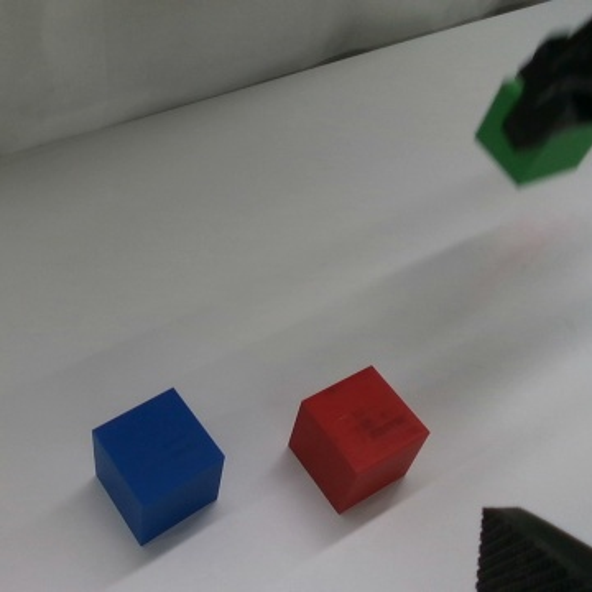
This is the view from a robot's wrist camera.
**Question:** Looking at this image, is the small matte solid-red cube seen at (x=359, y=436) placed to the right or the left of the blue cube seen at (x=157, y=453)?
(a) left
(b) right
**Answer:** b

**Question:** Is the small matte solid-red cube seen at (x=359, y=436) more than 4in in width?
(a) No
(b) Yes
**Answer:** a

